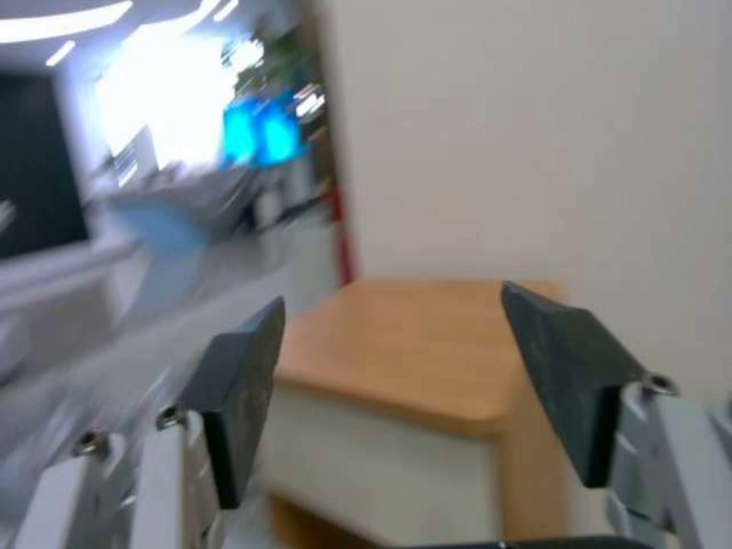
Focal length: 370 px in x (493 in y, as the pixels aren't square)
- In this image, is the point at 424,515 over 60cm away from the camera?
- no
- Find any table. Give the pixel, then the depth in centimeters. Write "None" for anything that's not in the picture.
- 415,346, 47cm
